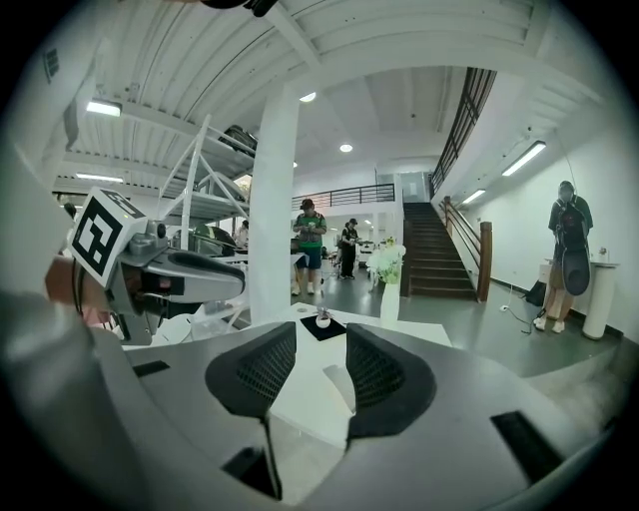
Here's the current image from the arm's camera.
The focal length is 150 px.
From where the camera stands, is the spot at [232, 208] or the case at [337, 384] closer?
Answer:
the case at [337, 384]
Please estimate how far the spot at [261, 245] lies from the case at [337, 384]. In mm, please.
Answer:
918 millimetres
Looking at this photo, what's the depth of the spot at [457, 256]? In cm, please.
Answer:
255.0 centimetres
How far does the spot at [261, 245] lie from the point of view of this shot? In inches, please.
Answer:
39.7 inches
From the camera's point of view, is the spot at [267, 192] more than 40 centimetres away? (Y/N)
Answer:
Y
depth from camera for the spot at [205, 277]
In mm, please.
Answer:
128 millimetres
